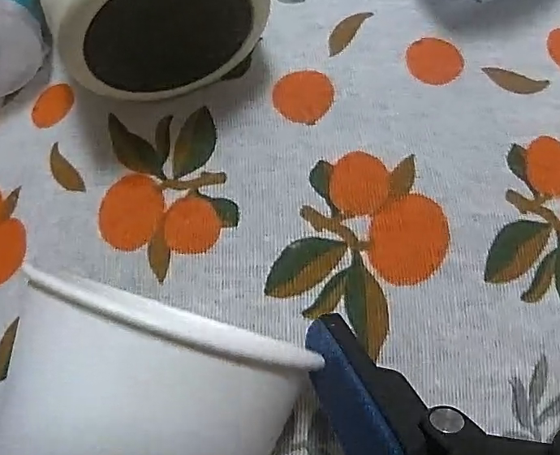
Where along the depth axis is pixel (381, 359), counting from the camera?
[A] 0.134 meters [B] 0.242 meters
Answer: A
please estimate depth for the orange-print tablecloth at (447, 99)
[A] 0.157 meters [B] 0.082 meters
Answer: A
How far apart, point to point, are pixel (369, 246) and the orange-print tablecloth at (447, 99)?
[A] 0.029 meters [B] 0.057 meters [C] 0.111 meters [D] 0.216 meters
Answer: B
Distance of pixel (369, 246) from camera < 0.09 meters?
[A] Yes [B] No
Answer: B
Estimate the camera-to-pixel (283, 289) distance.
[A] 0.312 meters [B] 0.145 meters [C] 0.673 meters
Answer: B
